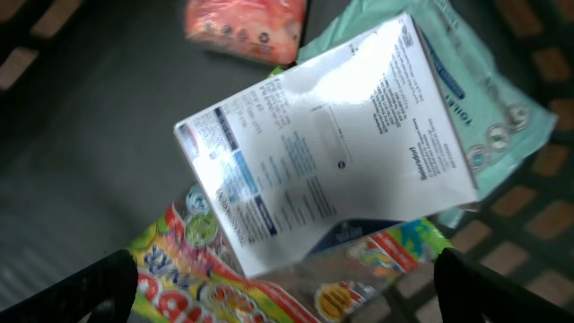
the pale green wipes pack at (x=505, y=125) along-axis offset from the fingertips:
7 cm
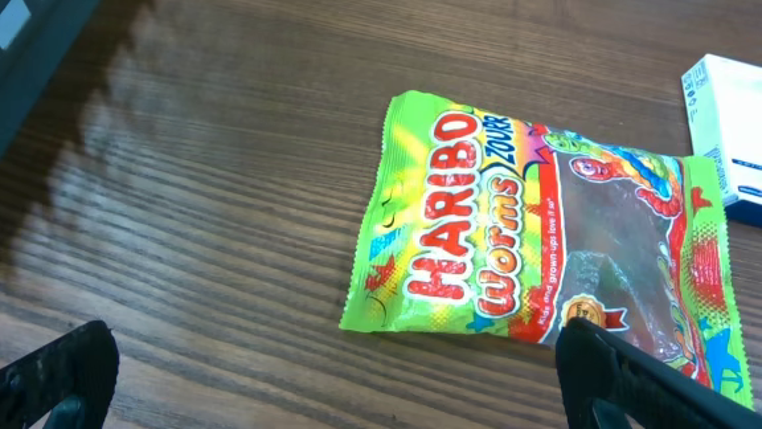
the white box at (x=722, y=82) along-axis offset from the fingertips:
19 cm
